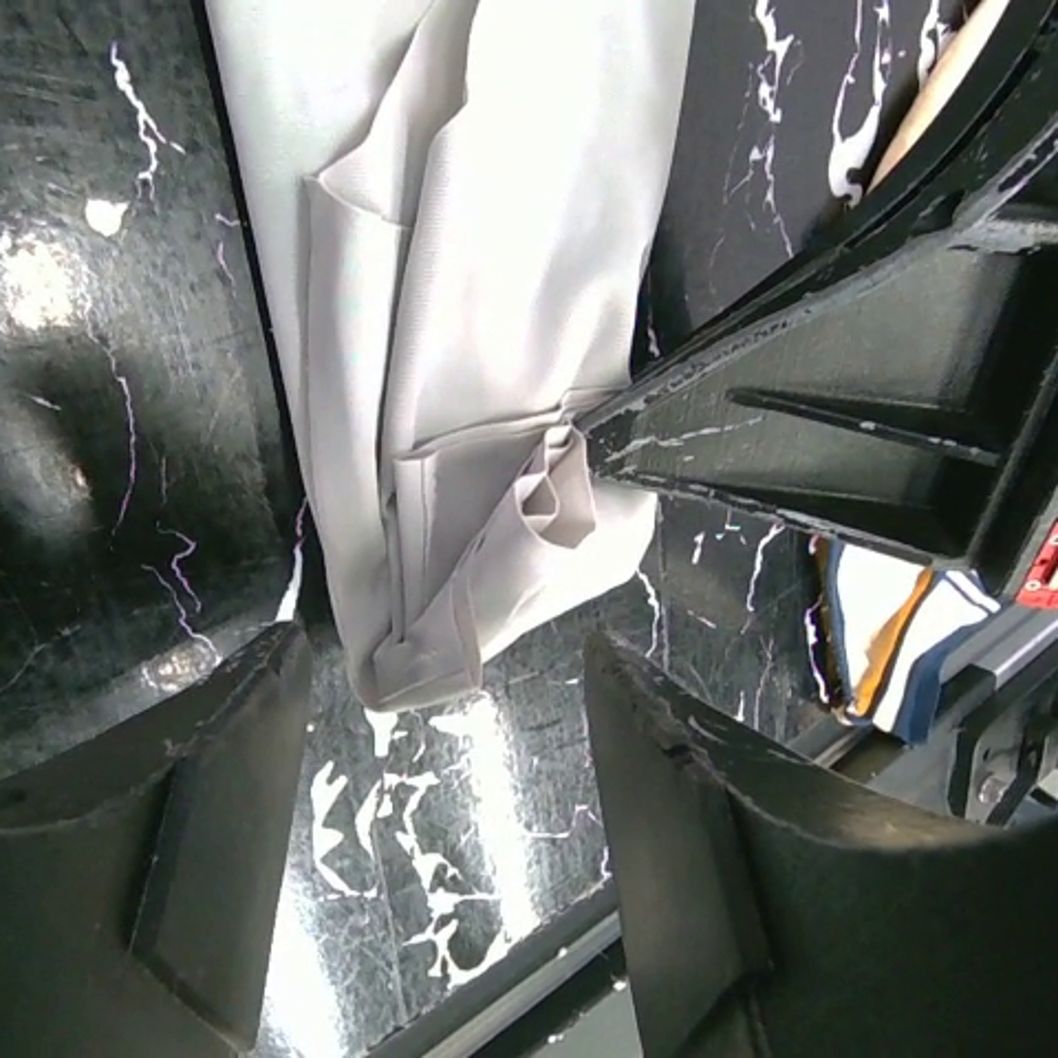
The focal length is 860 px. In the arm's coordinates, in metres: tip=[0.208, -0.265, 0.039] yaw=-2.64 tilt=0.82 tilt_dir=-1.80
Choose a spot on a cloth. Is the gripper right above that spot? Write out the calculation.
Cloth: pixel (455, 159)
Spot straight below the gripper: (392, 613)
Offset right in the image ≈ 0.013 m
Offset up in the image ≈ 0.082 m
Image right, in the arm's axes = (cos(yaw), sin(yaw)) = (cos(-2.64), sin(-2.64)) = (-0.877, -0.481)
Image up, in the arm's axes = (-sin(yaw), cos(yaw)) = (0.481, -0.877)
Move = offset right × image right + offset up × image up = 0.013 × (-0.877, -0.481) + 0.082 × (0.481, -0.877) = (0.028, -0.078) m
Target = tip + move = (0.208, -0.265) + (0.028, -0.078) = (0.236, -0.343) m
Distance to move = √(0.028² + (-0.078)²) = 0.083 m
Lined up (within 0.02 m)? 0.083 ≥ 0.02, so no
